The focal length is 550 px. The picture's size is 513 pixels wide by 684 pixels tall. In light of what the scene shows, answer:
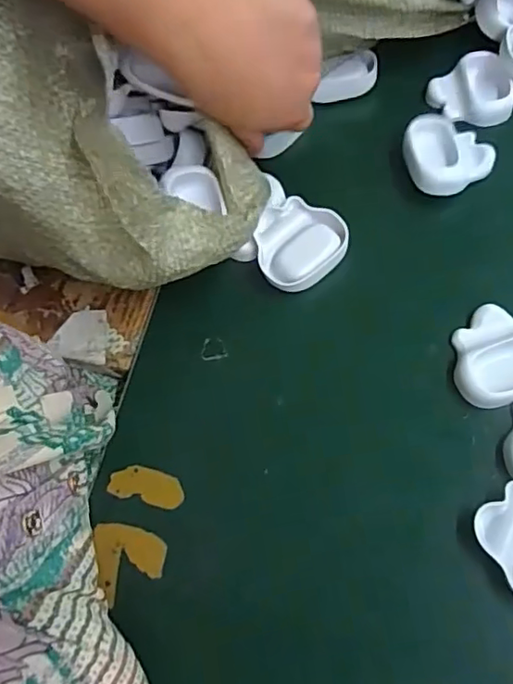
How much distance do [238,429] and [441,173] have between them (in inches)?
8.56

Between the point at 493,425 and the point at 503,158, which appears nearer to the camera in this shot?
the point at 493,425

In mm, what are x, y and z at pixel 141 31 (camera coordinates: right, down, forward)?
(-51, -146, 283)

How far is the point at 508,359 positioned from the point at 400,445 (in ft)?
0.28

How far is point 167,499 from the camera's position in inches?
13.34

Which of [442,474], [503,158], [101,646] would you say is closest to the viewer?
[101,646]

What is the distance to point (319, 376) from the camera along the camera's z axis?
0.35 metres

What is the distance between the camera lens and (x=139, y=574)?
32.3 cm

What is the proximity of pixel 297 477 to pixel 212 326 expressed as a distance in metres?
0.12

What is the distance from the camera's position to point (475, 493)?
30.0cm

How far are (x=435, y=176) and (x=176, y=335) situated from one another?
0.678 feet

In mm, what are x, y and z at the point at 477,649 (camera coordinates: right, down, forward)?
(114, 159, 263)

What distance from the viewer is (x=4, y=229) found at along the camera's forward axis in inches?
14.08

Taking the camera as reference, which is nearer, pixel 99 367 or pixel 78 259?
pixel 78 259

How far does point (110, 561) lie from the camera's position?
33.1 cm

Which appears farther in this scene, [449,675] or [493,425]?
[493,425]

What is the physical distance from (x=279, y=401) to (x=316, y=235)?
0.378ft

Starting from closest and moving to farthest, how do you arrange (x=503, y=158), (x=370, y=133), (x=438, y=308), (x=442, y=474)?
(x=442, y=474) < (x=438, y=308) < (x=503, y=158) < (x=370, y=133)

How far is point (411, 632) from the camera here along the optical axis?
27.5 centimetres

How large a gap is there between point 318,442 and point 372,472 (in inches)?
1.51

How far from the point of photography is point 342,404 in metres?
0.34

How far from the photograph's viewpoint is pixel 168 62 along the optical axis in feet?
0.98

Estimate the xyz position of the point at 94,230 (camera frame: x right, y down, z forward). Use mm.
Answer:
(-88, -62, 340)
